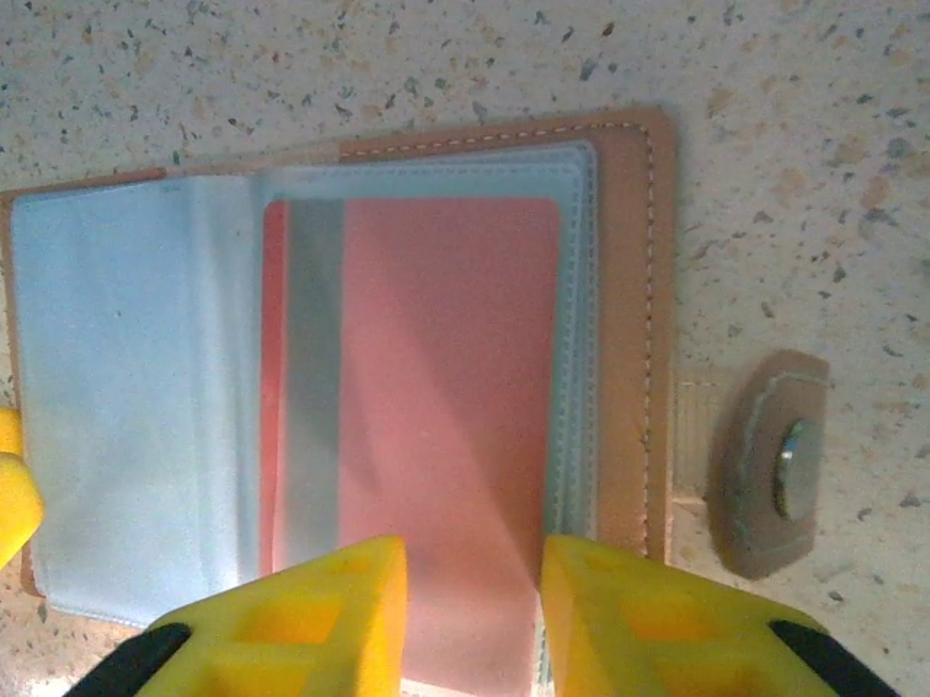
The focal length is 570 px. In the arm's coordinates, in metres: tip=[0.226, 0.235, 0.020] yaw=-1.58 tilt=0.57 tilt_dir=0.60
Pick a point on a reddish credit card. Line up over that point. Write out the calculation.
Reddish credit card: pixel (452, 394)
Spot straight below the gripper: (489, 551)
Offset right in the image ≈ -0.006 m
Offset up in the image ≈ 0.027 m
Image right, in the arm's axes = (cos(yaw), sin(yaw)) = (cos(-1.58), sin(-1.58)) = (-0.009, -1.000)
Image up, in the arm's axes = (-sin(yaw), cos(yaw)) = (1.000, -0.009)
Move = offset right * image right + offset up * image up = -0.006 * (-0.009, -1.000) + 0.027 * (1.000, -0.009) = (0.027, 0.006) m
Target = tip + move = (0.226, 0.235) + (0.027, 0.006) = (0.253, 0.241) m
Length of the move = sqrt(0.027^2 + 0.006^2) = 0.028 m
Lined up before the move (within 0.02 m)? 0.028 >= 0.02, so no
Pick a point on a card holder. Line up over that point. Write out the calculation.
Card holder: pixel (632, 334)
Spot straight below the gripper: (489, 551)
Offset right in the image ≈ 0.025 m
Offset up in the image ≈ 0.037 m
Image right, in the arm's axes = (cos(yaw), sin(yaw)) = (cos(-1.58), sin(-1.58)) = (-0.009, -1.000)
Image up, in the arm's axes = (-sin(yaw), cos(yaw)) = (1.000, -0.009)
Move = offset right * image right + offset up * image up = 0.025 * (-0.009, -1.000) + 0.037 * (1.000, -0.009) = (0.037, -0.025) m
Target = tip + move = (0.226, 0.235) + (0.037, -0.025) = (0.263, 0.210) m
Length of the move = sqrt(0.037^2 + (-0.025)^2) = 0.045 m
Lined up before the move (within 0.02 m)? 0.045 >= 0.02, so no
